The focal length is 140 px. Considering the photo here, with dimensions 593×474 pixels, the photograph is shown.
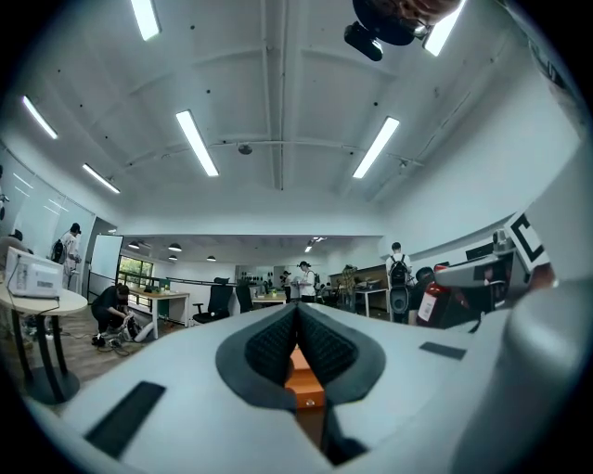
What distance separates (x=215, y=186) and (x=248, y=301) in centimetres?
299.2

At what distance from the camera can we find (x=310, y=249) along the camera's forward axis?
5662mm

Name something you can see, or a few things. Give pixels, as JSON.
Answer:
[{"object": "box", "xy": [302, 380]}]

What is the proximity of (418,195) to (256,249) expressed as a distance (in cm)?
525.5

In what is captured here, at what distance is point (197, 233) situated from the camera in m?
2.958

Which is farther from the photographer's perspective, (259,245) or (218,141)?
(259,245)

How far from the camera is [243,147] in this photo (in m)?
1.691

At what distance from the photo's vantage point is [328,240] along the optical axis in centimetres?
581.2

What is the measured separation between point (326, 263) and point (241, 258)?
10.928 feet

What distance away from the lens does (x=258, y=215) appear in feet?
10.600

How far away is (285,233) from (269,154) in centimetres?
170.8

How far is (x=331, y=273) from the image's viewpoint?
544.6cm

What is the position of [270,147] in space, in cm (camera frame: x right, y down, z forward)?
(-48.2, -166.3, 232.0)

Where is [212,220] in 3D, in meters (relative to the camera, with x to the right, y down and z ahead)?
(-2.026, -0.405, 3.085)

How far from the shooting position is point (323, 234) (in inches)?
127.06

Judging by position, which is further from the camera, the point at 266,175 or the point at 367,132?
the point at 266,175

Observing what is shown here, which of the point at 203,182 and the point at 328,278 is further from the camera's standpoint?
the point at 328,278

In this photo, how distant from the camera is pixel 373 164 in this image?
2656mm
